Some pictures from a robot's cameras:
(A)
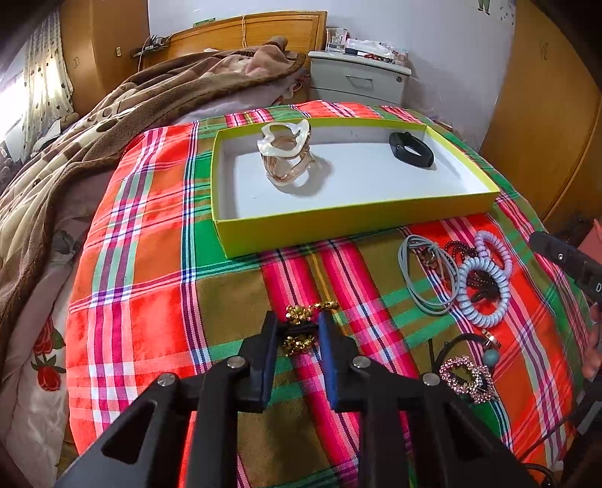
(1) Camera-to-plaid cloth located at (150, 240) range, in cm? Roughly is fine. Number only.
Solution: 16
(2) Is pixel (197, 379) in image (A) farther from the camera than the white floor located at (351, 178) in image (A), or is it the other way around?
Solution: white floor located at (351, 178) in image (A)
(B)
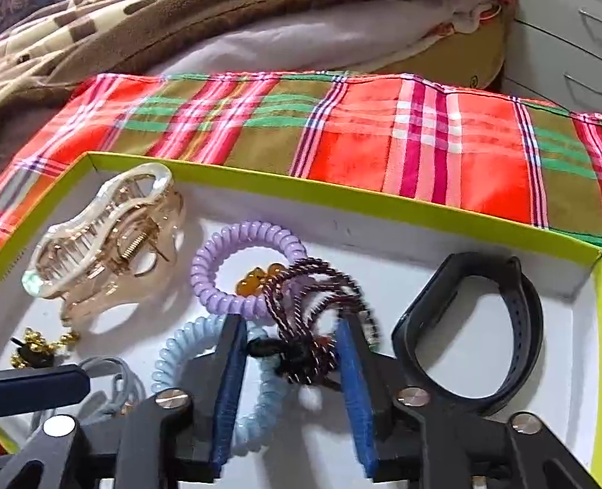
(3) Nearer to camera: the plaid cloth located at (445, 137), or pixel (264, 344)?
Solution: pixel (264, 344)
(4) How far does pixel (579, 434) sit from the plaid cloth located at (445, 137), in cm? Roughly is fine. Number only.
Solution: 17
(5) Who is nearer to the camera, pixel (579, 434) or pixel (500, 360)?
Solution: pixel (579, 434)
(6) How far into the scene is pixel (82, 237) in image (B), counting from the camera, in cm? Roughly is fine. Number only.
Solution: 15
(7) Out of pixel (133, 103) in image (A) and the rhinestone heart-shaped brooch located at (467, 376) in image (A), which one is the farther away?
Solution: pixel (133, 103) in image (A)
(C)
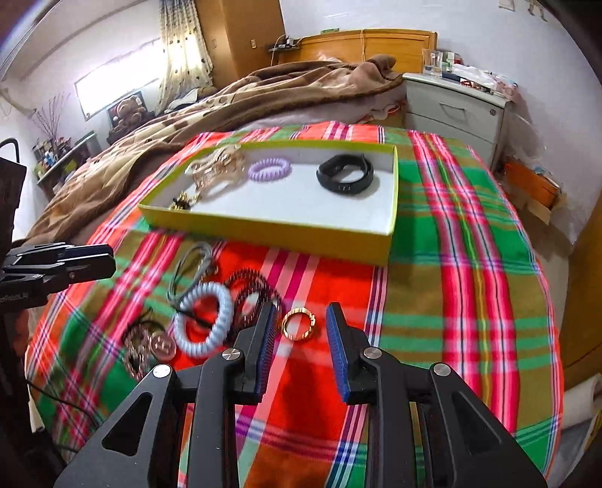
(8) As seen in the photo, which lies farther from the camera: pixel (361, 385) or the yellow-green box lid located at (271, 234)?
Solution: yellow-green box lid located at (271, 234)
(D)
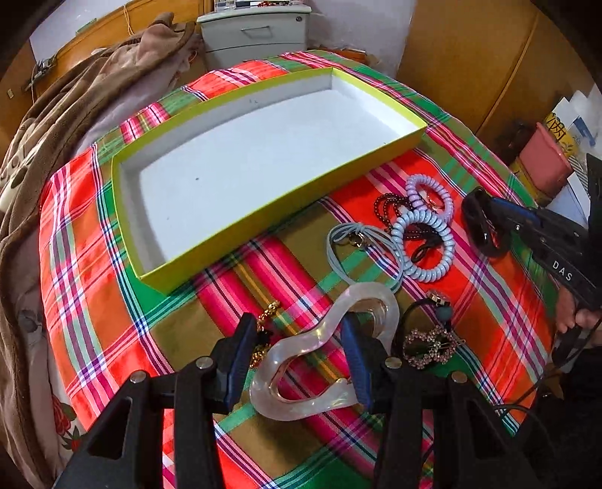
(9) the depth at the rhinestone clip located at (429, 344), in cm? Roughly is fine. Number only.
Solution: 13
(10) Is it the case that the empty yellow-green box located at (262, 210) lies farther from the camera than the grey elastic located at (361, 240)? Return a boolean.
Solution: false
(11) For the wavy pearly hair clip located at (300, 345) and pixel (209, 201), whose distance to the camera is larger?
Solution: pixel (209, 201)
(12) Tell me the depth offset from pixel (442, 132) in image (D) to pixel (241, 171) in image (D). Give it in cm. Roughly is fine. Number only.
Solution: -5
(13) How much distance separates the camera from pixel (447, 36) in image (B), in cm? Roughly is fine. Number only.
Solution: 59
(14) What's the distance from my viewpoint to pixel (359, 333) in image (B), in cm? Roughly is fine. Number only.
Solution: 11
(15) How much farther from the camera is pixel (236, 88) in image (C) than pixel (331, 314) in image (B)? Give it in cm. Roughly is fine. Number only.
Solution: 96
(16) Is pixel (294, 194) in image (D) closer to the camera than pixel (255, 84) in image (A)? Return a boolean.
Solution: true
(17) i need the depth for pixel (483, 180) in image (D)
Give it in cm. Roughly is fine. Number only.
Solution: 20
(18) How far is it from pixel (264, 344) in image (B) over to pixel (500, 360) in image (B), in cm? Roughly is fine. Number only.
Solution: 9
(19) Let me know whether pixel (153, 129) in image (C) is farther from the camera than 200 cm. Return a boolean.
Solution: false
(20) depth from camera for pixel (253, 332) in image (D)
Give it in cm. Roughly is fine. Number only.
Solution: 11
